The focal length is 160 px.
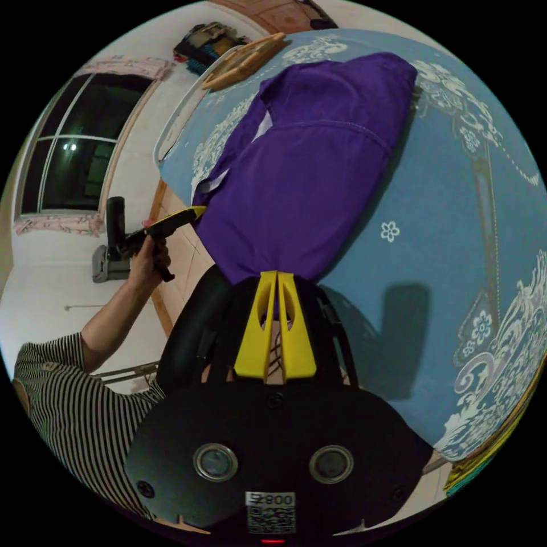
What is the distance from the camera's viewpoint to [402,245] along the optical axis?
121 millimetres

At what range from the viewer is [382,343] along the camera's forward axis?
13.5 cm

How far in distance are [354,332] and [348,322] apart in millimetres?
13

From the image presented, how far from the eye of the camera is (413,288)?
117mm

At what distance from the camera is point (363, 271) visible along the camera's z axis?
0.478ft

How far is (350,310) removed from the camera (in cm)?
15.4

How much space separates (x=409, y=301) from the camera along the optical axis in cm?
12.0

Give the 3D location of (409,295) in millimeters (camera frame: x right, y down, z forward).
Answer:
(130, 16, 119)

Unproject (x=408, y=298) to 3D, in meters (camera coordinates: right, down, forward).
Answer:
(0.129, 0.019, 0.120)

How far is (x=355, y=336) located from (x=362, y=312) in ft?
0.091

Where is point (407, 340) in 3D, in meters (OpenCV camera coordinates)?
(0.136, 0.062, 0.120)

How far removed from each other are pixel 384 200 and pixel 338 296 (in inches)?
4.38

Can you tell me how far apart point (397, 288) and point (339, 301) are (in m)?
0.061

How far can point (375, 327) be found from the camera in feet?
0.459

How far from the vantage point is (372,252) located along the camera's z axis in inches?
5.46

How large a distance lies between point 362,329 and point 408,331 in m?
0.050

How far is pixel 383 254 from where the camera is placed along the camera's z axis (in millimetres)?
133
